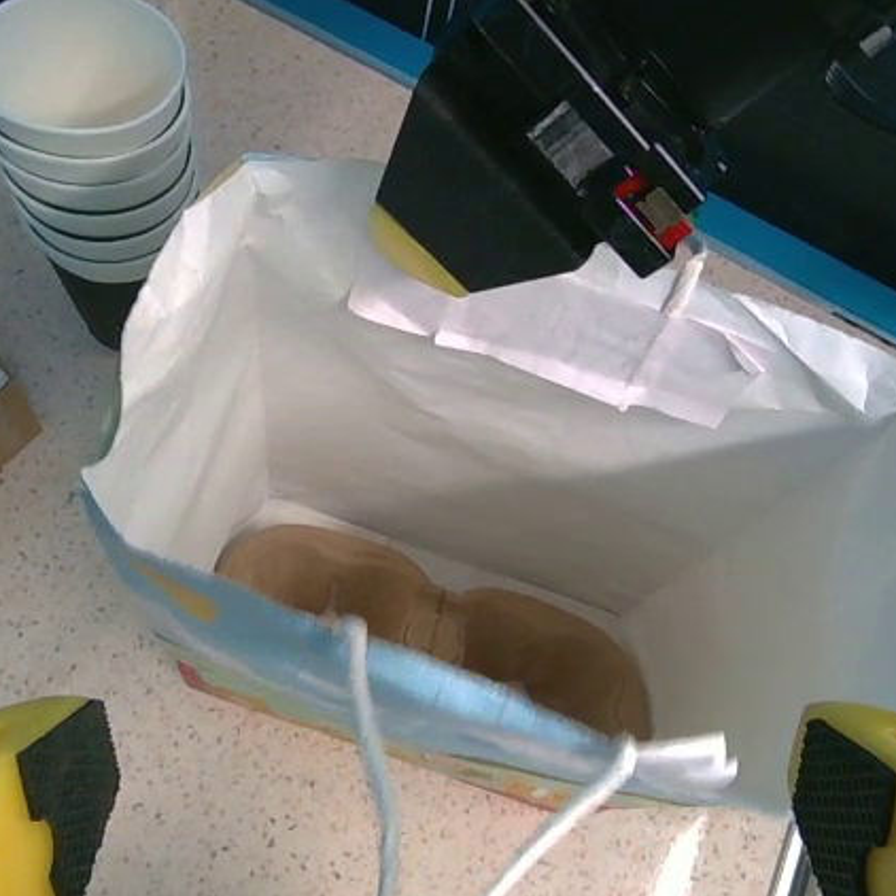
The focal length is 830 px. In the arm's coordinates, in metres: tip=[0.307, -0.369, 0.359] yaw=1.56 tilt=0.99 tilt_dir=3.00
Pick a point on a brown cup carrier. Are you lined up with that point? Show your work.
Brown cup carrier: at (512, 640)
Spot straight below the gripper: (316, 859)
Gap right in the image: about 0.089 m
Gap up in the image: about 0.100 m
Image right, in the arm's axes = (cos(yaw), sin(yaw)) = (cos(1.56), sin(1.56)) = (0.011, 1.000)
Image up, in the arm's axes = (-sin(yaw), cos(yaw)) = (-1.000, 0.011)
Move = gap right * image right + gap up * image up = 0.089 * (0.011, 1.000) + 0.100 * (-1.000, 0.011) = (-0.099, 0.090) m
Target = tip + move = (0.307, -0.369) + (-0.099, 0.090) = (0.208, -0.279) m
Distance to move = sqrt((-0.099)^2 + 0.090^2) = 0.134 m
Lined up (within 0.02 m)? 0.134 >= 0.02, so no
